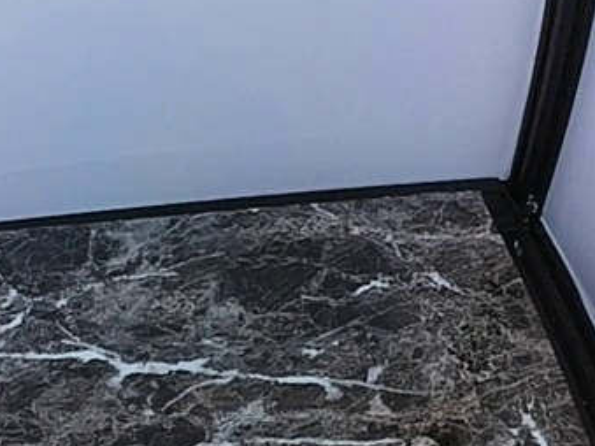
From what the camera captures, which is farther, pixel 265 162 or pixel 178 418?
pixel 265 162

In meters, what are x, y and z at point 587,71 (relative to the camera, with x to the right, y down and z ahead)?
(0.232, -0.120, 0.433)

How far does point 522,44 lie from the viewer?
0.45m

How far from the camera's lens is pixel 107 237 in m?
0.45

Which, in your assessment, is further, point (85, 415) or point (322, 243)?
point (322, 243)

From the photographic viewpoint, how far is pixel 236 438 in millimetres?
328

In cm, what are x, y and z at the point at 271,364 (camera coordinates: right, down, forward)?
(-1.6, 8.8, 36.7)

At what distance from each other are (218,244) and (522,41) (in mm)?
291

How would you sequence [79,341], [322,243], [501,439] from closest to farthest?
1. [501,439]
2. [79,341]
3. [322,243]

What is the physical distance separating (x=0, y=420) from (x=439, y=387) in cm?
27.4

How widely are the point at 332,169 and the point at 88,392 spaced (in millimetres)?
271

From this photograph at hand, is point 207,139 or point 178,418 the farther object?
point 207,139

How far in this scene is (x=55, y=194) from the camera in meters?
0.48

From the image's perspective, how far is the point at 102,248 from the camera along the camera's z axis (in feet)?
1.46

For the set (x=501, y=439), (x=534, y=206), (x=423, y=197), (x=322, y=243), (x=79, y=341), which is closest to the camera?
(x=501, y=439)

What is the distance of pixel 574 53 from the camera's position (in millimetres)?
432

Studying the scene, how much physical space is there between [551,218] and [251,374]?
0.32m

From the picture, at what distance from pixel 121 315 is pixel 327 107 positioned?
22.2 centimetres

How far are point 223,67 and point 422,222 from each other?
0.19 metres

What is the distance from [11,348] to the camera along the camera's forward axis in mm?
369

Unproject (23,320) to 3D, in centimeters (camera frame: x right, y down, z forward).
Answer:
(-19.2, 6.9, 38.8)

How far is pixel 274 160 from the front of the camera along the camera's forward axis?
1.623 ft

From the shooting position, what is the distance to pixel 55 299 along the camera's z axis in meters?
0.40
